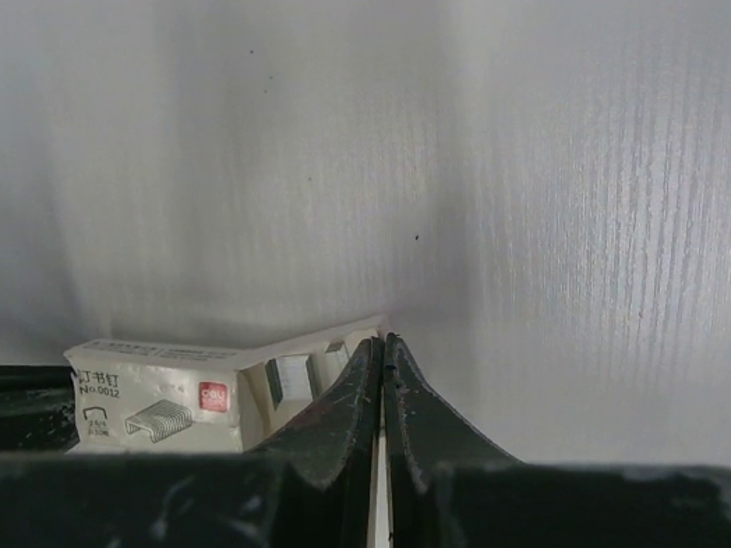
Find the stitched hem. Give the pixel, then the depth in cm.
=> I can't see the stitched hem here.
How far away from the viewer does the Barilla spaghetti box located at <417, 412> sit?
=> I can't tell, because I don't see any Barilla spaghetti box.
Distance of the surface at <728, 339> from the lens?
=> 13.5 centimetres from the camera.
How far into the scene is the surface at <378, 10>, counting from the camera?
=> 13.7 centimetres or so.
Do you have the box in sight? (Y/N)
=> Y
